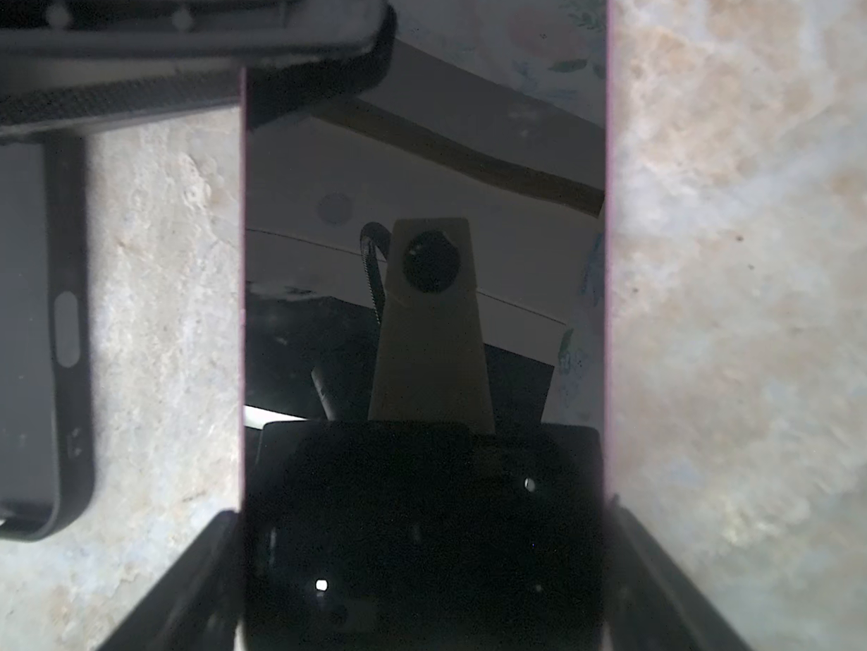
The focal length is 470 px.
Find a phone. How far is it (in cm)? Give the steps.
Position in the image: (426, 195)
Endpoints: (246, 286), (603, 286)
Apparent size = 603 - 246 = 357 px
Actual size ≈ 7.4 cm
Depth = focal length · actual size / apparent size = 470 · 7.4 / 357 = 9.7 cm
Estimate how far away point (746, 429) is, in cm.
9.1
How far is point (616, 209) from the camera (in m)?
0.10
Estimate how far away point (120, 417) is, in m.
0.13
